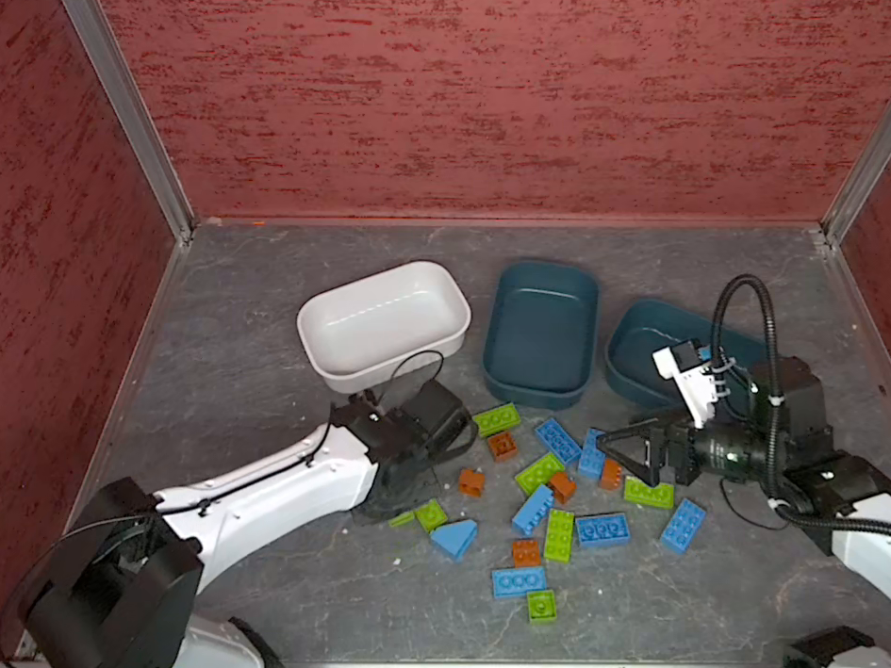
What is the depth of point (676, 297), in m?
1.150
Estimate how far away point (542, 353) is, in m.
1.040
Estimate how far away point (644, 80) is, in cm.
105.3
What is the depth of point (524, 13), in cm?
96.6
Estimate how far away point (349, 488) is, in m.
0.579
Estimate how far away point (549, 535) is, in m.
0.874
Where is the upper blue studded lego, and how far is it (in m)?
(589, 465), 0.929 m
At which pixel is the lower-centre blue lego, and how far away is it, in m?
(592, 530), 0.871 m
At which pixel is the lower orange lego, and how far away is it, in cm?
(525, 555), 84.8 cm
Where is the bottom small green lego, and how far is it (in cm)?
(542, 604), 84.0 cm
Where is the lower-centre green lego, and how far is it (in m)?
(559, 532), 0.875 m
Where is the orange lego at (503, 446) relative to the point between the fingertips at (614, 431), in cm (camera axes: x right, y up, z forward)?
-12.4, -5.4, 16.4
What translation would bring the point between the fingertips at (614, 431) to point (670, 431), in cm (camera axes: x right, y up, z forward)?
4.1, 1.8, -8.8
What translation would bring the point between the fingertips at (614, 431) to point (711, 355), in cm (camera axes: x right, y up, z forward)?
8.7, 9.6, -7.6
